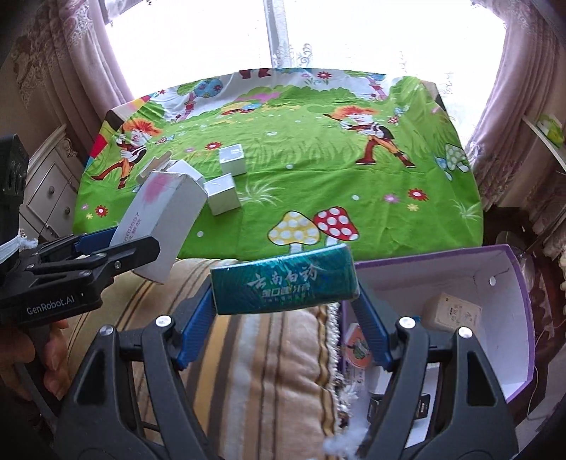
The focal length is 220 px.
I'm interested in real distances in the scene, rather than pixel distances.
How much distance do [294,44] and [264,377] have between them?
2.676 ft

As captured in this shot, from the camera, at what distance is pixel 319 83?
22.45 inches

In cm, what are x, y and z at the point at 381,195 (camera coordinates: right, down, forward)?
(14.1, -3.6, 30.2)

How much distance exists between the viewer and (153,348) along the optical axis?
56 millimetres

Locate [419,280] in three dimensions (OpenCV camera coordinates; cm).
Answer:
(19.1, 8.8, 26.4)

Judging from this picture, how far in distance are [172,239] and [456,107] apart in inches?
44.23

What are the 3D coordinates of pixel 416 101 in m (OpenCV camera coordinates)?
(0.302, -0.274, 0.385)

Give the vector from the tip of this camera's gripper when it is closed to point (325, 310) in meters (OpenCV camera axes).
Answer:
(0.036, 0.050, 0.063)

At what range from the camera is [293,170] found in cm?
35.1

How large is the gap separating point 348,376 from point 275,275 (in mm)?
242

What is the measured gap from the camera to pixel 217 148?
0.418 meters

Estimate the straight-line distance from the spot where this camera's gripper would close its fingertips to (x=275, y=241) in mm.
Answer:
146

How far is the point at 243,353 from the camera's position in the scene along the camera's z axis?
125 millimetres

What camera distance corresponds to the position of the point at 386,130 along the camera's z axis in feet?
1.373

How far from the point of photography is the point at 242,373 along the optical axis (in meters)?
0.112

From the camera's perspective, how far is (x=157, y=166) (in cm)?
38.5

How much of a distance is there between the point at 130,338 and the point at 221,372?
0.073 metres

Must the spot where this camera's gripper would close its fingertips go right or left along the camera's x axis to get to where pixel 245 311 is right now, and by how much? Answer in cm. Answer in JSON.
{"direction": "left", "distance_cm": 2.0}

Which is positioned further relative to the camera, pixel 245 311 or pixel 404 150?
pixel 404 150

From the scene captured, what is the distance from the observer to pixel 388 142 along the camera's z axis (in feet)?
1.274

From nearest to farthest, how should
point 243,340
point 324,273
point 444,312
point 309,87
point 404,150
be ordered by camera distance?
point 324,273 < point 243,340 < point 444,312 < point 404,150 < point 309,87

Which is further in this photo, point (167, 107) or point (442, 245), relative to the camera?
point (167, 107)

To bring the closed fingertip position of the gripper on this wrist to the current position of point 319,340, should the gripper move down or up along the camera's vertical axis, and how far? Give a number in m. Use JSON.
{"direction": "down", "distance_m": 0.063}

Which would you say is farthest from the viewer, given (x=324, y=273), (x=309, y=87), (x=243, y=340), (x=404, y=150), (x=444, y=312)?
(x=309, y=87)

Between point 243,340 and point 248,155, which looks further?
point 248,155

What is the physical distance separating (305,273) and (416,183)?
31.1 cm

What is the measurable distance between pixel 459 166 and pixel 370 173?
0.181 meters
